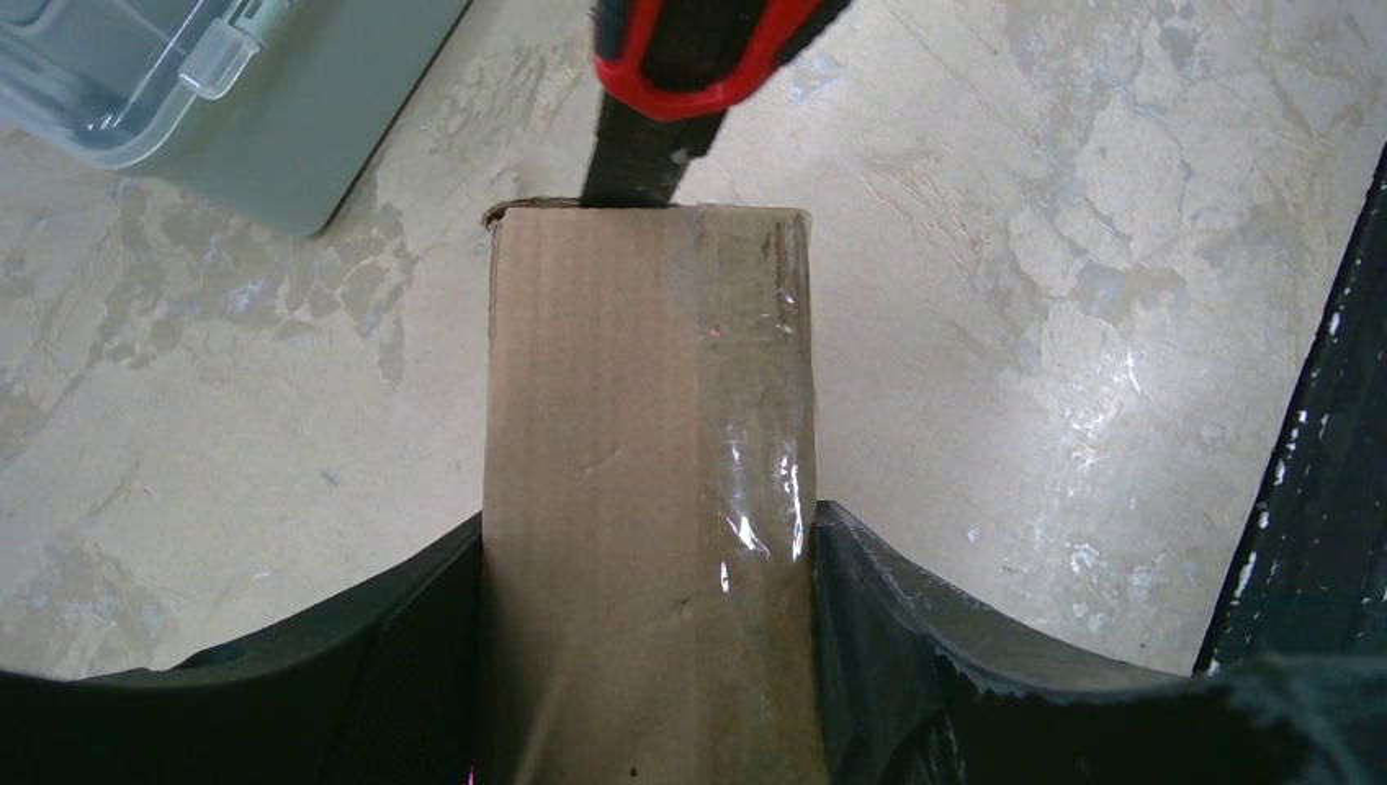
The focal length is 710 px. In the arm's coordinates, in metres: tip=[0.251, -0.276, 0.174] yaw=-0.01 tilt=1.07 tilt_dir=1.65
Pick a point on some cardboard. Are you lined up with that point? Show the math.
Cardboard: at (648, 491)
Where the gripper would land, going straight down: (666, 513)
Offset right in the image ≈ 0.002 m
Offset up in the image ≈ 0.002 m
Image right, in the arm's axes = (cos(yaw), sin(yaw)) = (cos(-0.01), sin(-0.01)) = (1.000, -0.010)
Image up, in the arm's axes = (-sin(yaw), cos(yaw)) = (0.010, 1.000)
Move = offset right · image right + offset up · image up = 0.002 · (1.000, -0.010) + 0.002 · (0.010, 1.000) = (0.002, 0.002) m
Goal = tip + move = (0.251, -0.276) + (0.002, 0.002) = (0.253, -0.274) m
Length of the move = √(0.002² + 0.002²) = 0.003 m
Lined up (within 0.02 m)? 0.003 < 0.02, so yes
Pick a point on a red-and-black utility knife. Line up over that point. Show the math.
Red-and-black utility knife: at (691, 53)
Where the gripper would land, going straight down: (666, 513)
Offset right in the image ≈ 0.015 m
Offset up in the image ≈ 0.058 m
Image right, in the arm's axes = (cos(yaw), sin(yaw)) = (cos(-0.01), sin(-0.01)) = (1.000, -0.010)
Image up, in the arm's axes = (-sin(yaw), cos(yaw)) = (0.010, 1.000)
Move = offset right · image right + offset up · image up = 0.015 · (1.000, -0.010) + 0.058 · (0.010, 1.000) = (0.016, 0.058) m
Goal = tip + move = (0.251, -0.276) + (0.016, 0.058) = (0.267, -0.218) m
Length of the move = √(0.016² + 0.058²) = 0.060 m
Lined up to begin with (within 0.02 m)? 0.060 ≥ 0.02, so no
